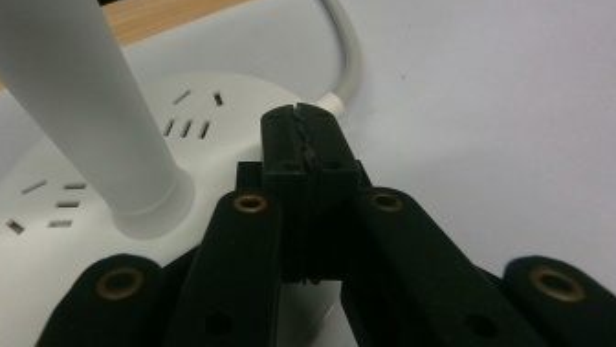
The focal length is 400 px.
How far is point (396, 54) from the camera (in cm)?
18.6
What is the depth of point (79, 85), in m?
0.073
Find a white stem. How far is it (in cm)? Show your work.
Pixel: (41, 44)
Endpoints: (4, 81), (98, 2)
Size in the image = √((98 - 4)² + (81 - 2)²) = 123 px
True size ≈ 2.2 cm
Depth = focal length × true size / size in the image = 400 × 2.2 / 123 = 7.2 cm
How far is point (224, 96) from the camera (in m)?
0.140
